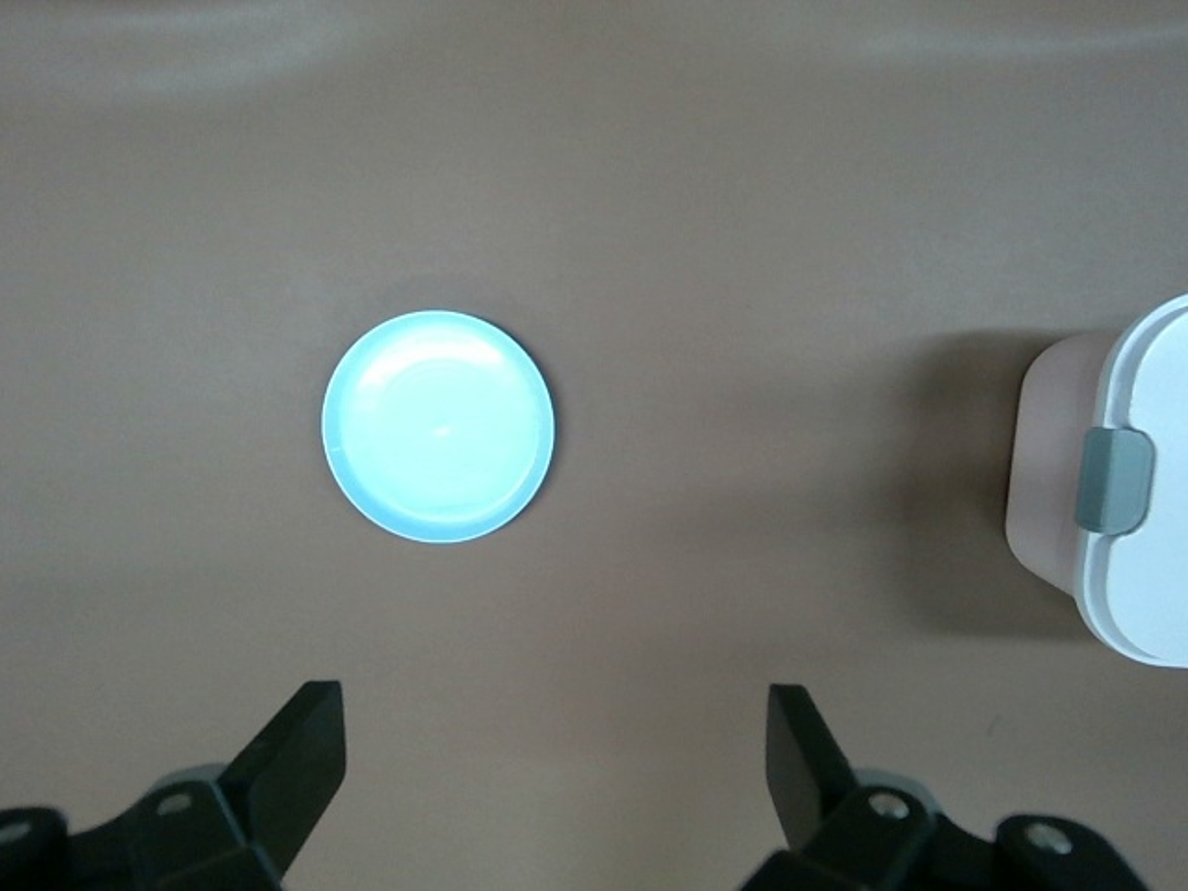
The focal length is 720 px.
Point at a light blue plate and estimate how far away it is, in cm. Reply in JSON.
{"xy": [439, 407], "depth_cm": 58.3}
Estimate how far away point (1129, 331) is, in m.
0.439
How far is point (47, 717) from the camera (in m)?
0.622
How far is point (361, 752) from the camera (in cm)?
62.4
